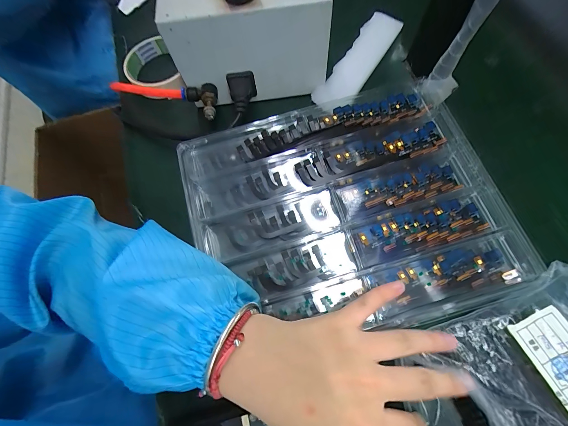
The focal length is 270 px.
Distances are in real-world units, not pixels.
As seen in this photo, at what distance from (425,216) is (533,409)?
15.1 cm

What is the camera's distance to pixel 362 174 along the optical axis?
0.258 metres

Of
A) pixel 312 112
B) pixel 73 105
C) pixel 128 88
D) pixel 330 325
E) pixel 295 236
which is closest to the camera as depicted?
pixel 330 325

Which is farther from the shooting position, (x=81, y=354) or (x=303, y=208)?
(x=81, y=354)

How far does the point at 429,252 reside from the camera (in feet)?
0.771

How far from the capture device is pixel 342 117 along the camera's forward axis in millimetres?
274

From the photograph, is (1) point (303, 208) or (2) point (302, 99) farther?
(2) point (302, 99)

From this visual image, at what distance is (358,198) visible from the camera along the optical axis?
0.253 metres

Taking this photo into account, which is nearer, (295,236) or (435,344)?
(435,344)

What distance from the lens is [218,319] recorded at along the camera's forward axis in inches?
6.84

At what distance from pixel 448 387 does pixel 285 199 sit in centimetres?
18.3

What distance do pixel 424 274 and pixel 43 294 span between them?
0.307 meters

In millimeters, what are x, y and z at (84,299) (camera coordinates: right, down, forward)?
(-146, 64, 198)

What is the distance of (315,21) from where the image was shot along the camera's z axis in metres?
0.276

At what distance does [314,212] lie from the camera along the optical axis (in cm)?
24.8

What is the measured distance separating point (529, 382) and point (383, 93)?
0.269m

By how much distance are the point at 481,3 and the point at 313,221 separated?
226 mm

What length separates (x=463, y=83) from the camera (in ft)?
1.366

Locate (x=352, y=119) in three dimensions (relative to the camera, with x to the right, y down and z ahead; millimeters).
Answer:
(69, -95, 274)

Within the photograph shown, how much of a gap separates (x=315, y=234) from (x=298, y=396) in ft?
0.405

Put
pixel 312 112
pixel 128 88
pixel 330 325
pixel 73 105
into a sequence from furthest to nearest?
pixel 73 105 → pixel 128 88 → pixel 312 112 → pixel 330 325

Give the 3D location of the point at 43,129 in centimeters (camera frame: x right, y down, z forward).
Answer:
(-50.9, -17.6, 57.2)

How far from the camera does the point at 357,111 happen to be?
27.6cm
